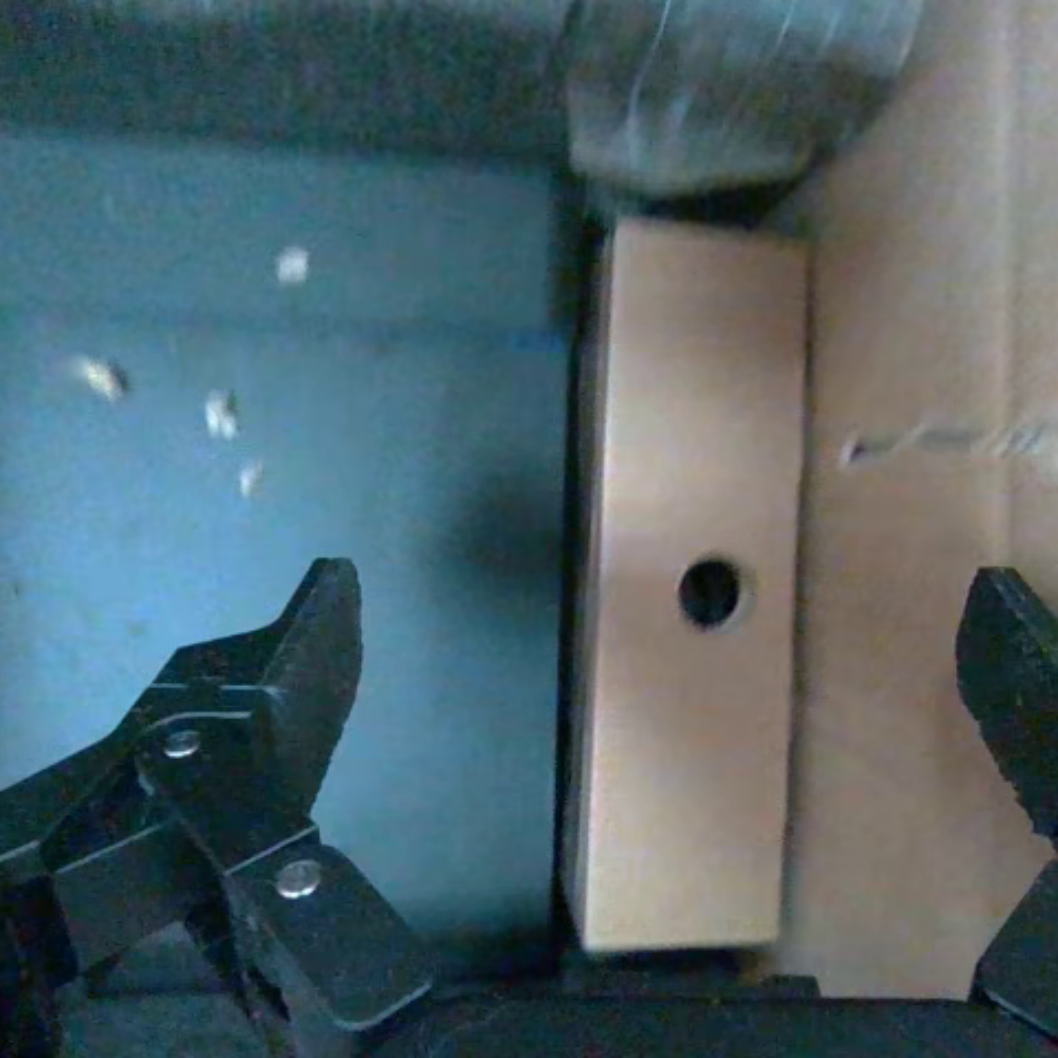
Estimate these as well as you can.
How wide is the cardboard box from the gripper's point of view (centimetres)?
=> 4.7 cm.
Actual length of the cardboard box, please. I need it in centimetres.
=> 16.2 cm.
